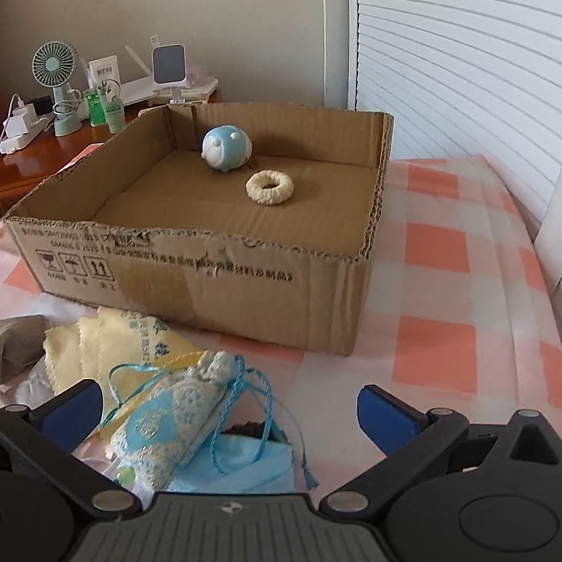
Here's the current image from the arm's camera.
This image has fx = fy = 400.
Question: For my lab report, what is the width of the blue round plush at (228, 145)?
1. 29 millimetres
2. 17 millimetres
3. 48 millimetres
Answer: 3. 48 millimetres

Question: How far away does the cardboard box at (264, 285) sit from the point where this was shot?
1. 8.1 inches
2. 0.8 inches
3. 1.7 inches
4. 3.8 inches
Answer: 1. 8.1 inches

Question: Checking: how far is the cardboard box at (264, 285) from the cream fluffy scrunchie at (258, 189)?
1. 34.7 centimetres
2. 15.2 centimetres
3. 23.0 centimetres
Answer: 2. 15.2 centimetres

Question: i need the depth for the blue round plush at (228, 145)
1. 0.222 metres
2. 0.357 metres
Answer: 2. 0.357 metres

